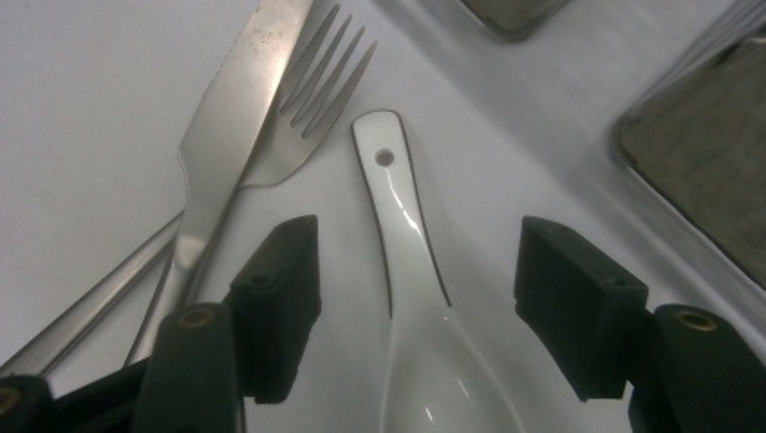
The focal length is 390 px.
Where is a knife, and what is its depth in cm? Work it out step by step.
Position in the image: (230, 116)
Opposite edges: (183, 167), (235, 188)
Apparent size = √((235 - 183)² + (188 - 167)²) = 56 px
True size ≈ 1.7 cm
Distance from the camera = focal length · true size / apparent size = 390 · 1.7 / 56 = 11.8 cm
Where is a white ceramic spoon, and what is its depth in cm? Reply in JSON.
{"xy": [445, 397], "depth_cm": 11.6}
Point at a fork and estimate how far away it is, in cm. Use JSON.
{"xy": [304, 114], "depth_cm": 13.4}
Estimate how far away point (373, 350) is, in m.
0.129
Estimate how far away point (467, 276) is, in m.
0.131
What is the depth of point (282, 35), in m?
0.131
